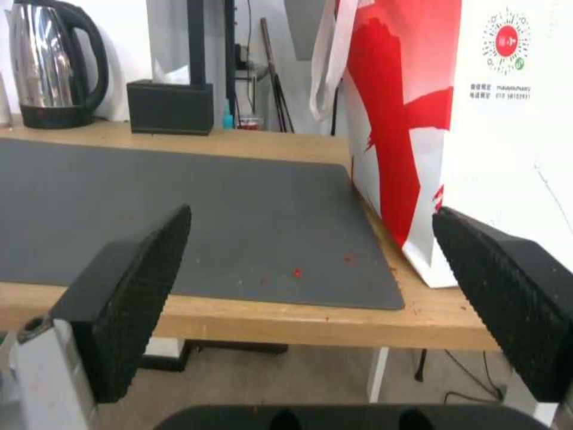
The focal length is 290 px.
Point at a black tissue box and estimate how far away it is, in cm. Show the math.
Pixel: (162, 108)
Endpoints: (129, 105), (213, 108)
Span in pixels = sqrt((213 - 129)^2 + (108 - 105)^2) = 84 px
Actual span: about 21.2 cm
Depth = focal length * actual span / span in pixels = 290 * 21.2 / 84 = 73.2 cm
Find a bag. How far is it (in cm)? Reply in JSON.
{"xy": [456, 87], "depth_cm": 27.7}
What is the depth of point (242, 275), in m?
0.318
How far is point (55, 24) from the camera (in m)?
0.712
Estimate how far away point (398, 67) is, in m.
0.303
